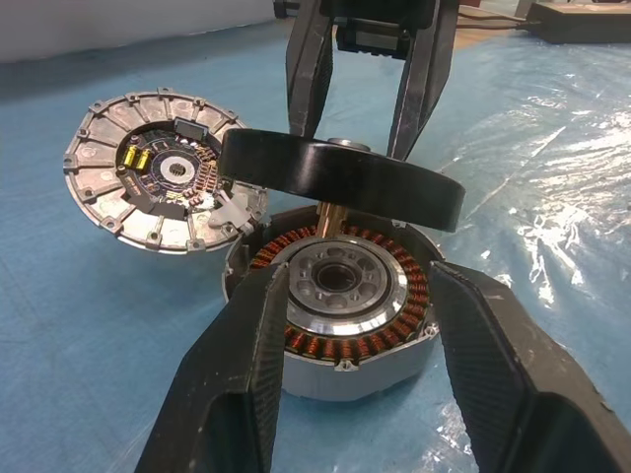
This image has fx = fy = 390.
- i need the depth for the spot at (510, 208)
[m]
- 0.254 meters
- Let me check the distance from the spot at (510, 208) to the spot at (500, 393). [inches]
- 8.5 inches
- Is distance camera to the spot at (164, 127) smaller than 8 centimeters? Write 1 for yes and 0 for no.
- 0
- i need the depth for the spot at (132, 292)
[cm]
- 19.4 centimeters
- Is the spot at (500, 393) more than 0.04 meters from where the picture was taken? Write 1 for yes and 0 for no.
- 1
